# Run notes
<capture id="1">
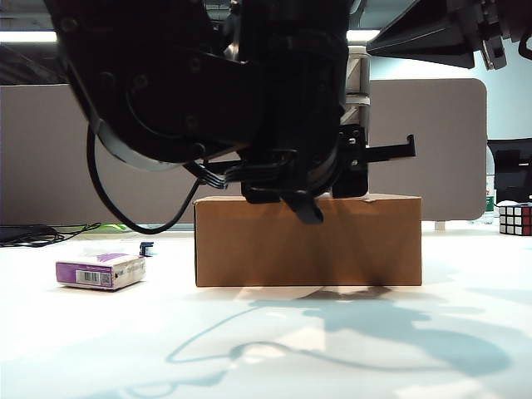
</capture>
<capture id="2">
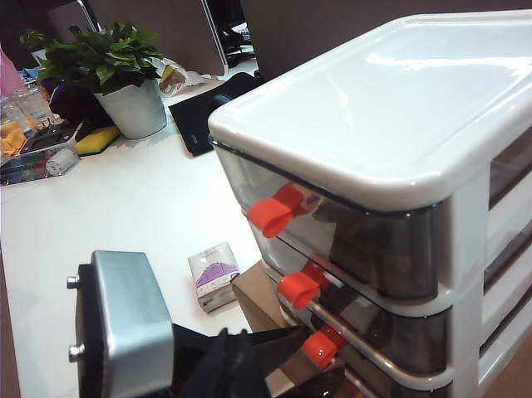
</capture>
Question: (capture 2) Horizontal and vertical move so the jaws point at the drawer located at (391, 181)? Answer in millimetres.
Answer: Right 43 mm / up 28 mm.

